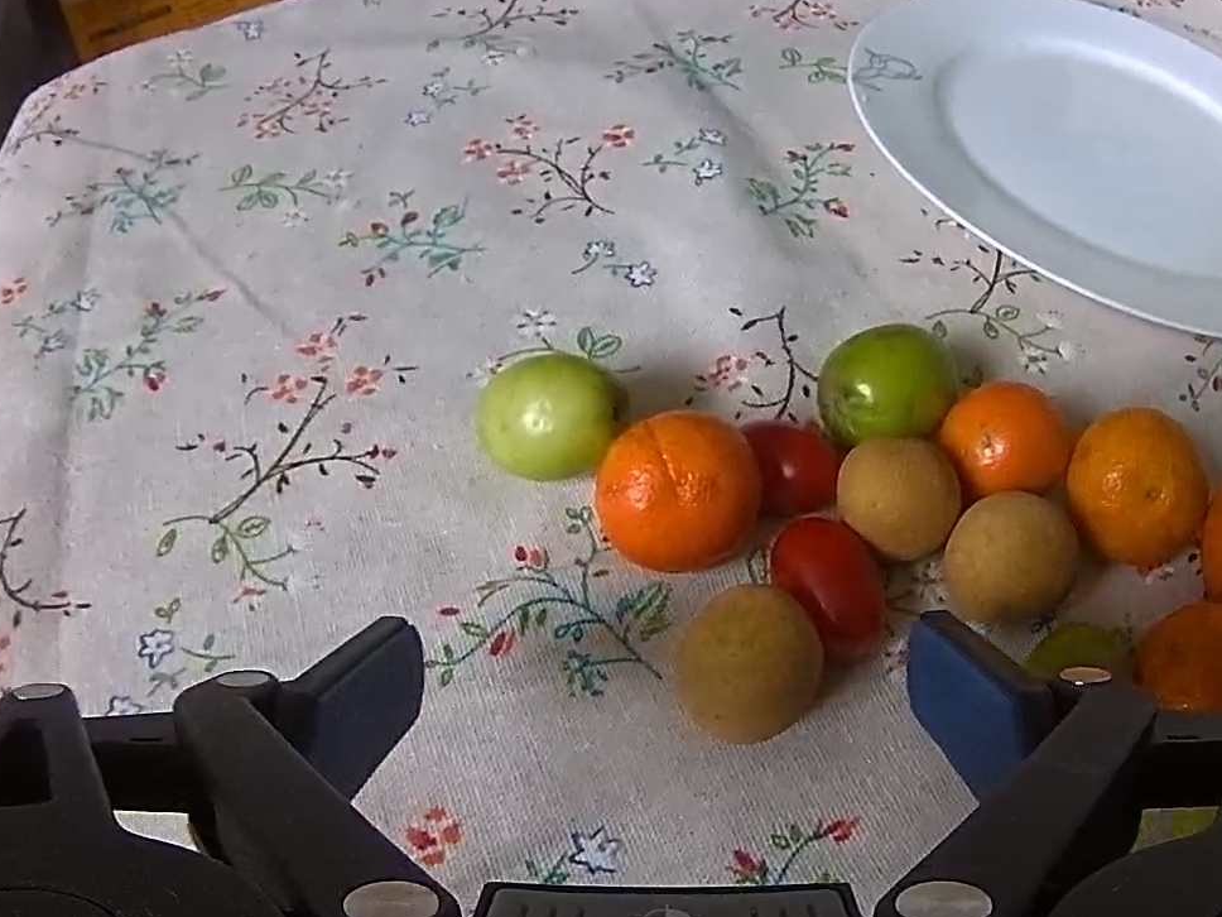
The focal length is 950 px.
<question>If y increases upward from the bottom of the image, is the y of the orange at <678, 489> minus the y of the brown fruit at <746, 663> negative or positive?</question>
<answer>positive</answer>
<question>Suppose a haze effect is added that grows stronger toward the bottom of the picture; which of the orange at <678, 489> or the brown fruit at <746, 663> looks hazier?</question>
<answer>the brown fruit</answer>
